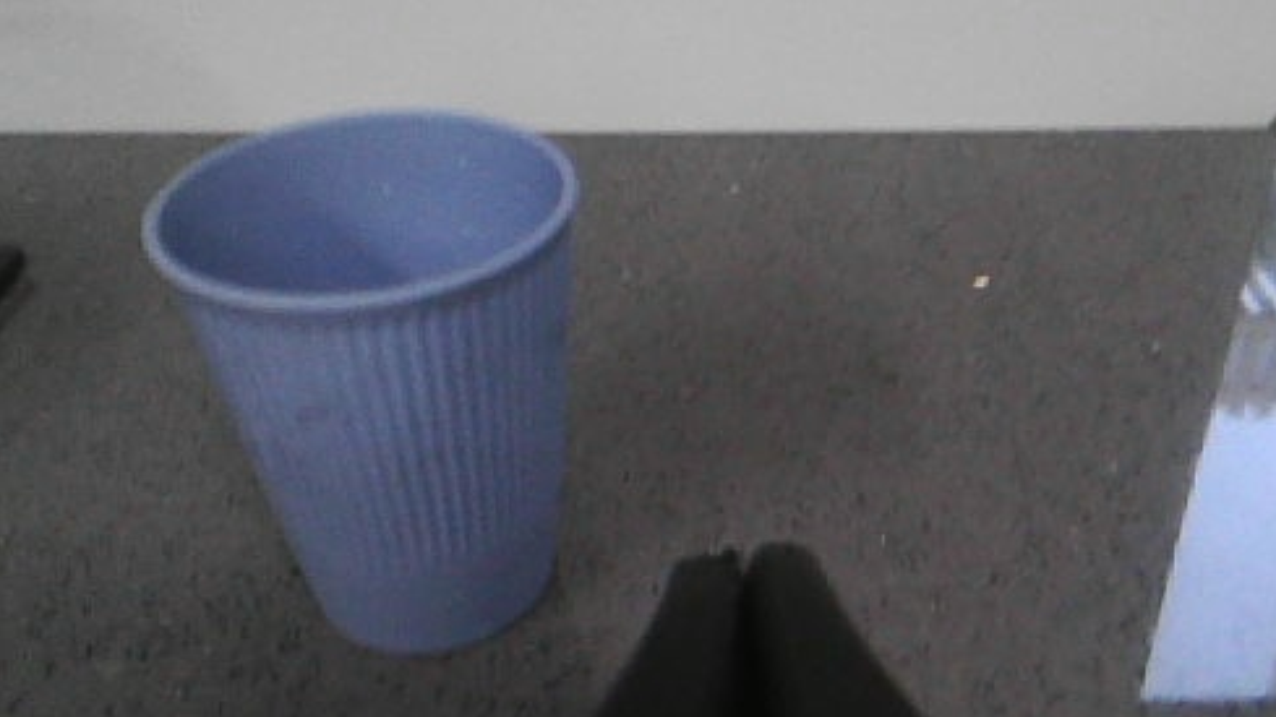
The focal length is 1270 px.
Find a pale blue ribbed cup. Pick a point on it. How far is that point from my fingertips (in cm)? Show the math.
Where the fingertips would meet: pixel (761, 645), depth ≈ 11.7 cm
Pale blue ribbed cup: pixel (369, 262), depth ≈ 29.2 cm
Ahead = object depth − fingertip depth = 29.2 − 11.7 = 17.5 cm
Right of the fingertips ≈ -8.8 cm
Down from the fingertips ≈ -4.0 cm
Distance = √(ahead² + right² + down²) = √(17.5² + (-8.8)² + (-4.0)²) = 20.0 cm
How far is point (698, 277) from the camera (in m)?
0.430
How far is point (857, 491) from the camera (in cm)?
33.9
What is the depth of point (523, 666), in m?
0.287
